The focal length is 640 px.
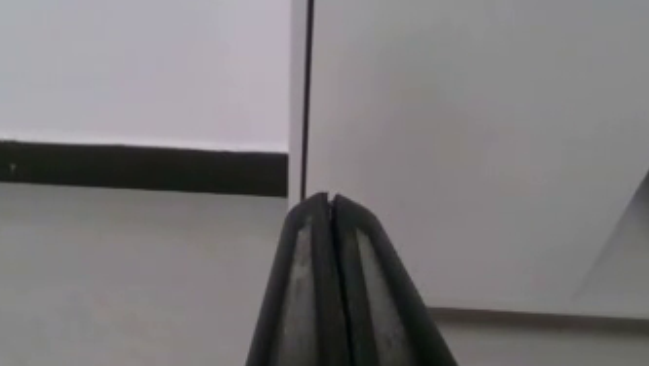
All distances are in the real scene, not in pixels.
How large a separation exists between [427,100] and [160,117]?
0.46 m

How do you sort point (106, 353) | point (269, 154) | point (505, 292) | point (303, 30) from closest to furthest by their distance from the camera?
1. point (303, 30)
2. point (505, 292)
3. point (106, 353)
4. point (269, 154)

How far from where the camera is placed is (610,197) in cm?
51.0

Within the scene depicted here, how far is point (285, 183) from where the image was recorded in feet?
2.84

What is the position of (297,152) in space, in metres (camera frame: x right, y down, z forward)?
(-0.023, -0.022, 0.475)

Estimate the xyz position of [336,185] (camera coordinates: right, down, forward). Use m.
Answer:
(0.006, 0.003, 0.496)

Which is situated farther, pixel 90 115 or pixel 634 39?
pixel 90 115

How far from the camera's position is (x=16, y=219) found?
82.7 centimetres

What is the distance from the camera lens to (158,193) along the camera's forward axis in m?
0.87

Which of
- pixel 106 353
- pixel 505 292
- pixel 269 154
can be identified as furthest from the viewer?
pixel 269 154

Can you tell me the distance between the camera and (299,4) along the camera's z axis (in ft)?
1.29

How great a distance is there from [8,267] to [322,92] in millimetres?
550

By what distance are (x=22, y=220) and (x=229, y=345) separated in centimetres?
34.5

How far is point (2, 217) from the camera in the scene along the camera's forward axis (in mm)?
828

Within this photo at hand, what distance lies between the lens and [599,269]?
2.110ft

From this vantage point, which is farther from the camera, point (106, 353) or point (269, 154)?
point (269, 154)

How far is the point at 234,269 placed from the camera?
792 mm

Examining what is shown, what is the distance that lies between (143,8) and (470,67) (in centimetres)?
43.0

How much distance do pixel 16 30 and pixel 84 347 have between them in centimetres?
38.1

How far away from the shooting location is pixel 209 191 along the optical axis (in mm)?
870

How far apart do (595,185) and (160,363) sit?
0.49 m

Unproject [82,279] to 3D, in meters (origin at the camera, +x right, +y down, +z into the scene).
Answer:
(-0.308, 0.121, 0.770)

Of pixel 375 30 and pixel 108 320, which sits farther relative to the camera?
pixel 108 320
